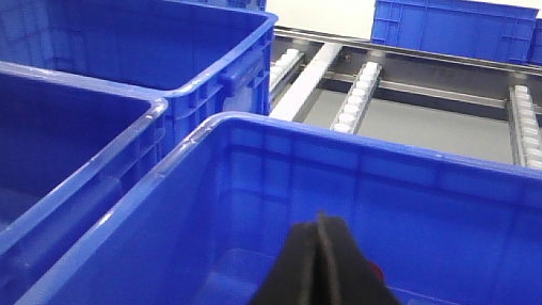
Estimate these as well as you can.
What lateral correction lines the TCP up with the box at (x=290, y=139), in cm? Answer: left by 2.1
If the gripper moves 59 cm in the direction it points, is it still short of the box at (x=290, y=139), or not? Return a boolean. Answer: false
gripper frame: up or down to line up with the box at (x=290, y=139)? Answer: down
